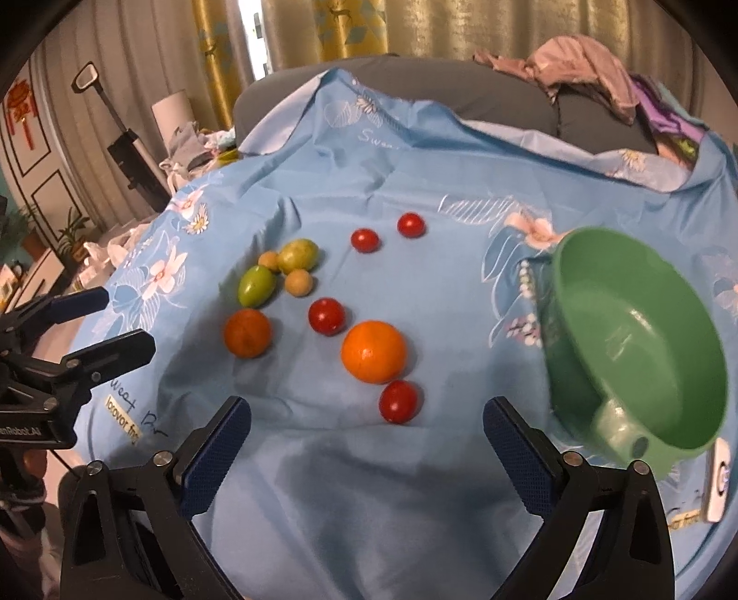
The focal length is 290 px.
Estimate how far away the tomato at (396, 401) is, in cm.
19.1
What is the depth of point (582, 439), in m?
0.133
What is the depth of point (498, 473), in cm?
12.9
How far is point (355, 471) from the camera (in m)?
0.146
